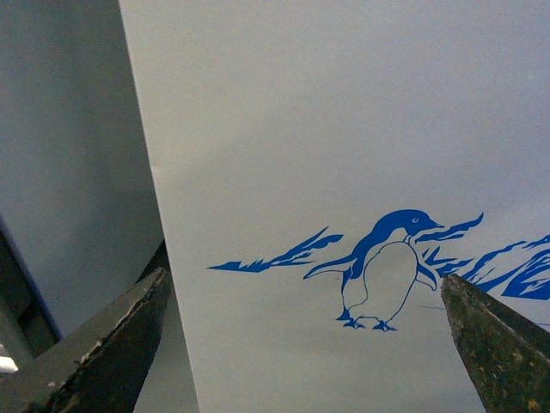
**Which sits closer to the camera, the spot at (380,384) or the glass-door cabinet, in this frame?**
This image doesn't seem to have a glass-door cabinet in it.

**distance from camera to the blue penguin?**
252 millimeters, roughly.

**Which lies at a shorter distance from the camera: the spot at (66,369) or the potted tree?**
I don't see a potted tree.

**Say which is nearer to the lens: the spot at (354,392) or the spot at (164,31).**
It looks like the spot at (164,31) is nearer.

